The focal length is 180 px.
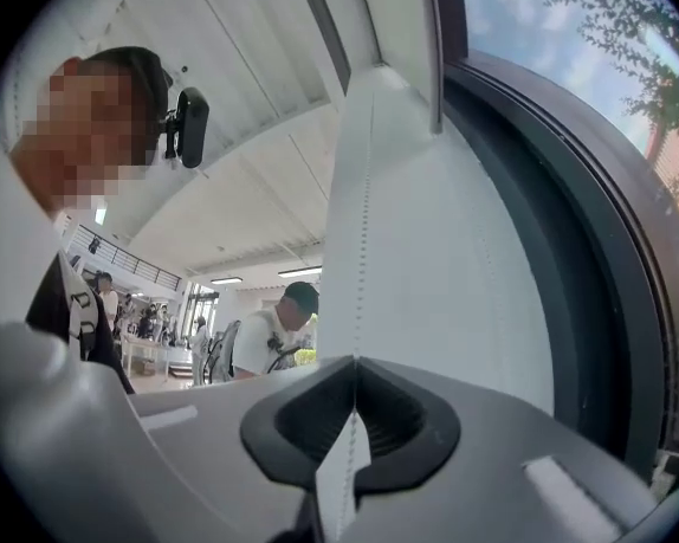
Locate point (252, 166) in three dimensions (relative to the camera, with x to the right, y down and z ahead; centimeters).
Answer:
(-110.4, -130.6, 194.7)

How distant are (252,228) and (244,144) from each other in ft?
5.790

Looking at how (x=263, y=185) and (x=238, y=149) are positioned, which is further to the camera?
(x=263, y=185)

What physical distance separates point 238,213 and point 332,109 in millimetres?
2236

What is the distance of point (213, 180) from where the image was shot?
81.59 inches

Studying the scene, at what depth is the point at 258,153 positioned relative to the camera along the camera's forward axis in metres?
1.778

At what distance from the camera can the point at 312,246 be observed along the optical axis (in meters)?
3.433

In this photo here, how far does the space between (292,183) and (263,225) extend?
1.134 m

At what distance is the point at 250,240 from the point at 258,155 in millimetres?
1996

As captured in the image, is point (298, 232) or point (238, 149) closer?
point (238, 149)

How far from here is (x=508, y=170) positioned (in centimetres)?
14.5

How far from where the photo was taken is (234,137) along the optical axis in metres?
1.545

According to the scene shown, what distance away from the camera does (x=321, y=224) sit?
2.924 meters

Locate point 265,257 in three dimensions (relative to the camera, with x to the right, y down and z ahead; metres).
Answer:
(-1.604, -0.306, 3.747)

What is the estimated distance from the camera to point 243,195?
2.383 m

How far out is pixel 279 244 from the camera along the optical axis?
352.3cm

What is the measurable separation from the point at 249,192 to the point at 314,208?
981 millimetres

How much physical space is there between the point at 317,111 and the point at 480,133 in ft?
5.497

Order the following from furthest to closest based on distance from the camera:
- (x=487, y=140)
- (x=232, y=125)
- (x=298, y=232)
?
(x=298, y=232)
(x=232, y=125)
(x=487, y=140)

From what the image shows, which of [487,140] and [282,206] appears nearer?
[487,140]

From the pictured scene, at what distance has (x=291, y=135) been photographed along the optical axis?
1580mm

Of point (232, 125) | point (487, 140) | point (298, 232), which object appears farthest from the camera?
point (298, 232)

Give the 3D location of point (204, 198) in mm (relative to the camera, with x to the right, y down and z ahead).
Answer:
(-2145, -1140, 2358)
